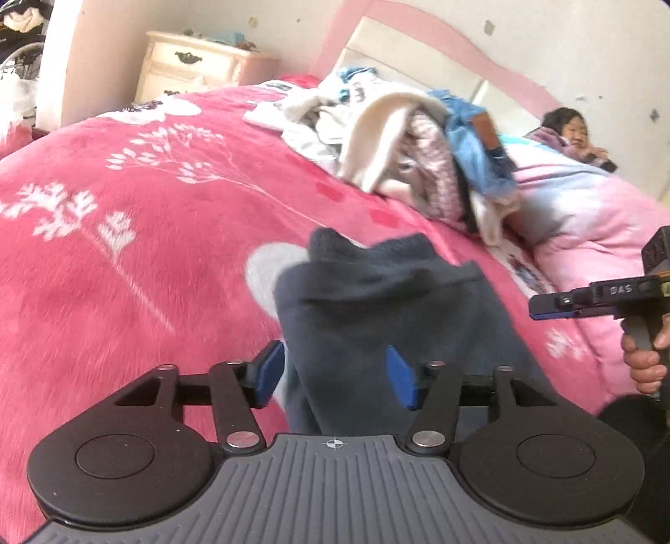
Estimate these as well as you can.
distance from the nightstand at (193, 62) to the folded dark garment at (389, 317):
1329mm
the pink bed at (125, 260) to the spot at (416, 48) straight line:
1460mm
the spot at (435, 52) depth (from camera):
1104mm
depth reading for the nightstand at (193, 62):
972mm
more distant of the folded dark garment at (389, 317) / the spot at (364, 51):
The spot at (364, 51)
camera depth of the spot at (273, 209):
329mm
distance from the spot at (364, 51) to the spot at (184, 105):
1067mm
